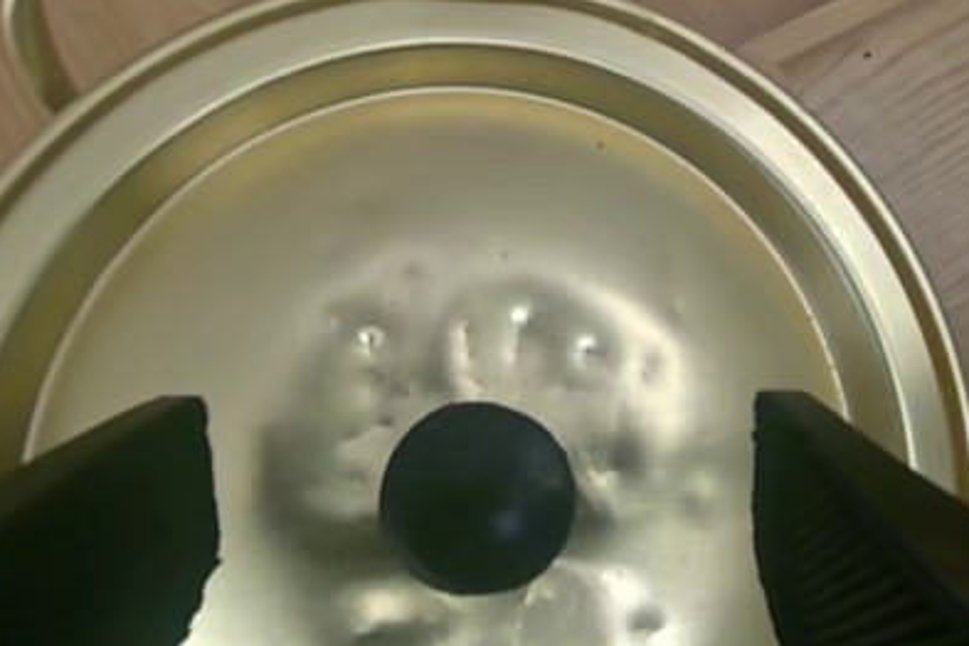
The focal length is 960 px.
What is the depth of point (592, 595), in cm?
14.4
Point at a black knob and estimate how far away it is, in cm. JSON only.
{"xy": [479, 496], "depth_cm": 12.2}
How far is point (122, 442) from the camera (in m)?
0.095
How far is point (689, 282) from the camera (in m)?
0.163
